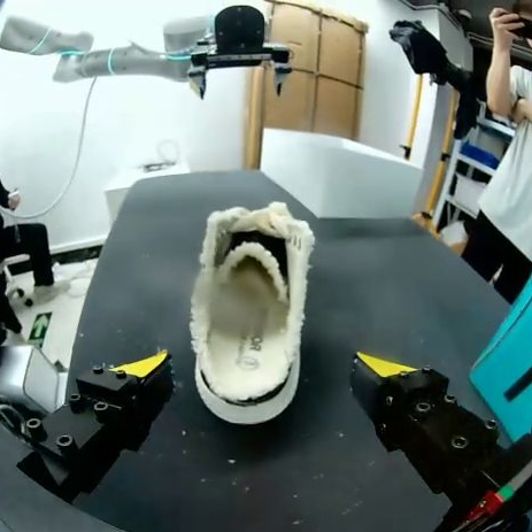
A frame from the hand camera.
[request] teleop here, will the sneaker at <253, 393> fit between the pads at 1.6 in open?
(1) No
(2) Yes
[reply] 1
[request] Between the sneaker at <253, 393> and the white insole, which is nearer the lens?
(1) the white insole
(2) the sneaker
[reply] 2
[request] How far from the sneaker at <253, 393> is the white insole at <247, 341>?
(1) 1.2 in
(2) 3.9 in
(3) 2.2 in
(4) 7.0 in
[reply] 3
